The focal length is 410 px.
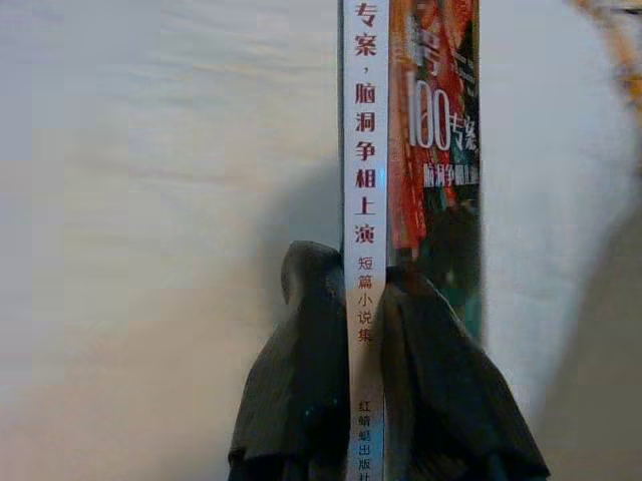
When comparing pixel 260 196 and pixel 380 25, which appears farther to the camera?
pixel 260 196

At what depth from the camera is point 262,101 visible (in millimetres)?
298

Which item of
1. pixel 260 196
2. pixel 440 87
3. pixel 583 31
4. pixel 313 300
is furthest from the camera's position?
pixel 583 31

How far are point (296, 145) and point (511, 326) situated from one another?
0.585ft

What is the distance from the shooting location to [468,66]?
16.4 cm

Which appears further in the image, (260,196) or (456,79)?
(260,196)

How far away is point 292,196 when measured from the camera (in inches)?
9.88

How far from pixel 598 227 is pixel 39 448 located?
14.36 inches

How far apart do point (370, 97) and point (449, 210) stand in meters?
0.07

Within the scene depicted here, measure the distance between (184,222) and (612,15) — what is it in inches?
22.03

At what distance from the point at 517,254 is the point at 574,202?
8.7cm

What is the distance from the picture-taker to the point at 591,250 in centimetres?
29.7

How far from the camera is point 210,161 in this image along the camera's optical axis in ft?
0.84

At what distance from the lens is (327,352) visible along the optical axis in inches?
2.52

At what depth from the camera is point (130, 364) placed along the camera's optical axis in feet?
0.58

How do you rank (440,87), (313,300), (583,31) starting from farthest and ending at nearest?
(583,31), (440,87), (313,300)

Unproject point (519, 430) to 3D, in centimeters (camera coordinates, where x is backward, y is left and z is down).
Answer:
(-6.0, -2.9, 2.8)

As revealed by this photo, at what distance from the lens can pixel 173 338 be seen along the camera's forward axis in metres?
0.19

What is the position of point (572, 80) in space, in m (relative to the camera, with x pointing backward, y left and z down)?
(-0.407, -0.250, -0.162)

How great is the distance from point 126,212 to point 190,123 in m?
0.08

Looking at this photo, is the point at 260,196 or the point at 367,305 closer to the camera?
the point at 367,305

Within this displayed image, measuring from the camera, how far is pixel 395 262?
0.315ft

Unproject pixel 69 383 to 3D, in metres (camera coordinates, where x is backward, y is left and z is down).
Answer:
(-0.167, 0.105, 0.059)
